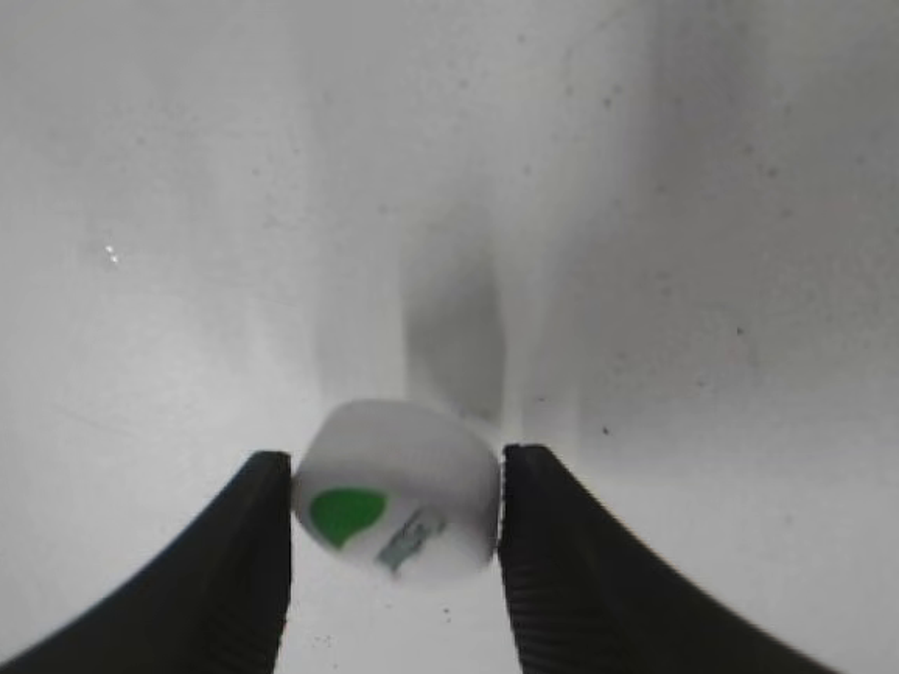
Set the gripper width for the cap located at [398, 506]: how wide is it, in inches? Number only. 1.2
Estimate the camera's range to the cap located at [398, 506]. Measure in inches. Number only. 4.2
